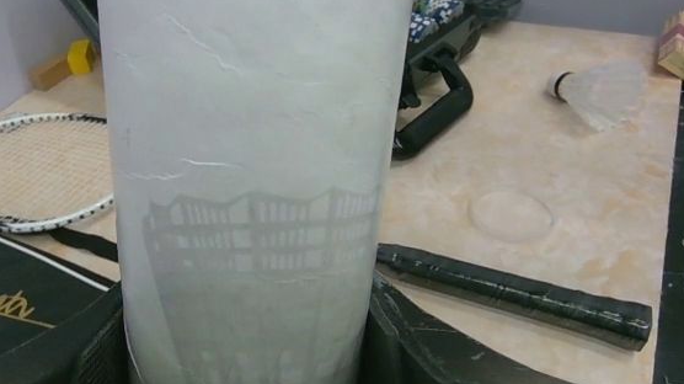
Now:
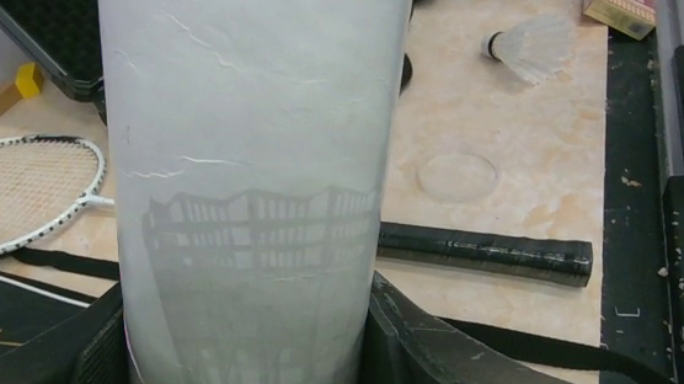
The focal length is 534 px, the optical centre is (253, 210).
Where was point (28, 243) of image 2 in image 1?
[68, 223]
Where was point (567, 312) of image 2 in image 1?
[617, 374]
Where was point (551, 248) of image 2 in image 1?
[608, 306]
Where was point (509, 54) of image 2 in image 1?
[576, 97]
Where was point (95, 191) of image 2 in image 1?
hidden
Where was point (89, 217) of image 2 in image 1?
hidden
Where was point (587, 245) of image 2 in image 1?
[647, 309]
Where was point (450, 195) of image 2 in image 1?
[502, 234]
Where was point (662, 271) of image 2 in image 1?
out of view
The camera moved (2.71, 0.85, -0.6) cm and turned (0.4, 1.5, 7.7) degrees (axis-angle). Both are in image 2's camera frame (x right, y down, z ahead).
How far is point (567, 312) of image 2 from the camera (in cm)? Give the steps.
Match in image 1: (617, 374)
Lens distortion: small
Without the rotation = (617, 374) rotated by (-0.4, -1.5, -7.7) degrees = (616, 327)
Parallax in x = 616 - 567 = 49 px
Pixels from centre = 616 - 253 = 363 px
Depth = (focal length × move right - pixels from centre × move ahead) / parallax = (534 × 2.71 - 363 × (-0.6)) / 49 = (1447.14 - (-217.8)) / 49 = 1664.94 / 49 = 34.0 cm
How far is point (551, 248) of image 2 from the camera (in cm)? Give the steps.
Match in image 1: (608, 306)
Lens distortion: small
Without the rotation = (608, 306) rotated by (-0.4, -1.5, -7.7) degrees = (598, 261)
Parallax in x = 598 - 551 = 47 px
Pixels from centre = 598 - 253 = 345 px
Depth = (focal length × move right - pixels from centre × move ahead) / parallax = (534 × 2.71 - 345 × (-0.6)) / 47 = (1447.14 - (-207)) / 47 = 1654.14 / 47 = 35.2 cm
